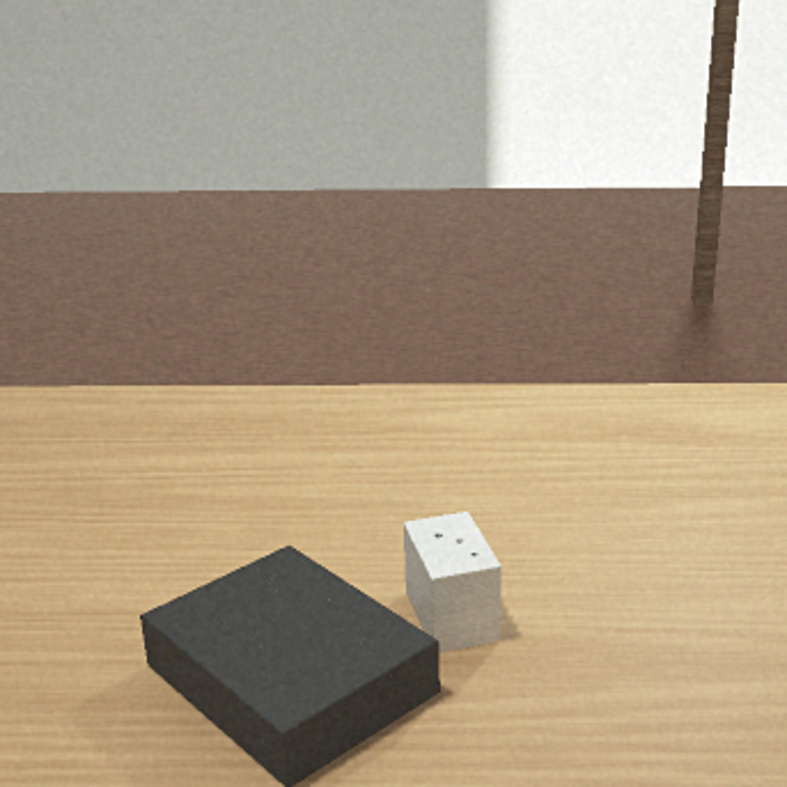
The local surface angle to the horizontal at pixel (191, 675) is 89 deg.
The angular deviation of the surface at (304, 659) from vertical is 90 deg.
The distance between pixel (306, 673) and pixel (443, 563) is 4 in.
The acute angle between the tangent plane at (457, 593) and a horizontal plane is 90 deg.
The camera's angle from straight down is 65 deg.
